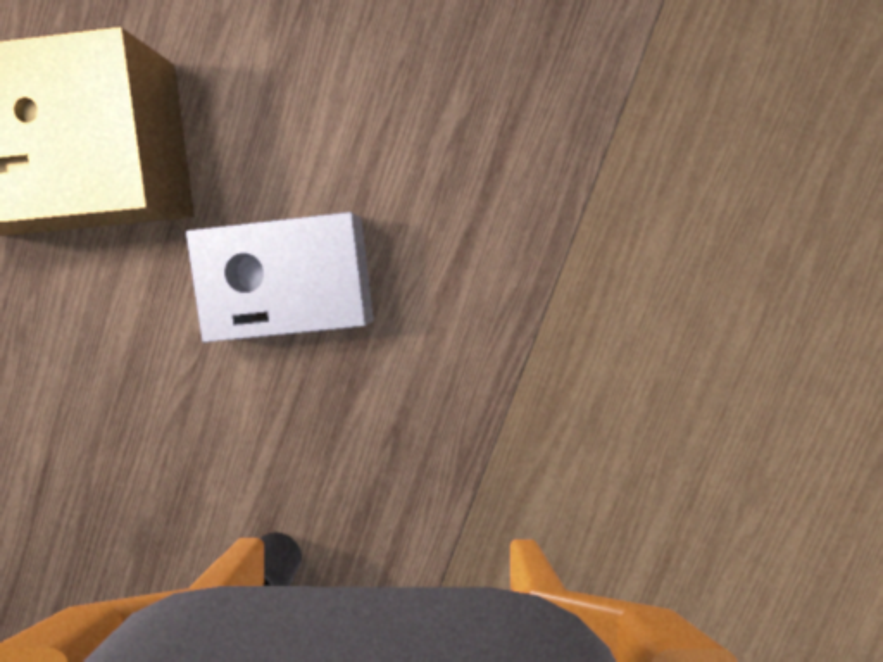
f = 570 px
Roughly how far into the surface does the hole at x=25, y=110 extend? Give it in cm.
0.8
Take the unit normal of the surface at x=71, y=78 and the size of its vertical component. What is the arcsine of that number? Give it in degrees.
90
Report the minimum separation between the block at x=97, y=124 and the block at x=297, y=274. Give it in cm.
1.6
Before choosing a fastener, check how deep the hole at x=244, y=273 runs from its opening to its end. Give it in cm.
2.0
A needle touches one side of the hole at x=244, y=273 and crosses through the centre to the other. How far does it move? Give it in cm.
2.6
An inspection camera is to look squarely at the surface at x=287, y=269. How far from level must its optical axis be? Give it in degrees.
90
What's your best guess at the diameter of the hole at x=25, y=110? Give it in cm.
1.5
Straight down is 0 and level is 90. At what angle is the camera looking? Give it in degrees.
7
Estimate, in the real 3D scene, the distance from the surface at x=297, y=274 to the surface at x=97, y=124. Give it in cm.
14.2
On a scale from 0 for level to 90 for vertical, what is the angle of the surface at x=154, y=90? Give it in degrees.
90
